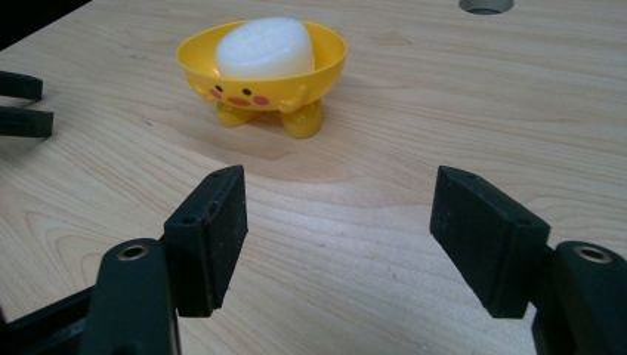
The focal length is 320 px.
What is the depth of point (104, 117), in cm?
29.5
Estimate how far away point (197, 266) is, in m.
0.07
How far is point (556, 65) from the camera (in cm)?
24.5
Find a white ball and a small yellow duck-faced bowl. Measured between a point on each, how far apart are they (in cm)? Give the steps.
White ball: at (263, 51), depth ≈ 19.8 cm
Small yellow duck-faced bowl: at (290, 95), depth ≈ 20.0 cm
Gap across the image ≈ 3.2 cm
Depth gap = 20.0 − 19.8 = 0.2 cm
Straight-line distance = √(gap across the image² + depth gap²) = √(3.2² + 0.2²) = 3.2 cm
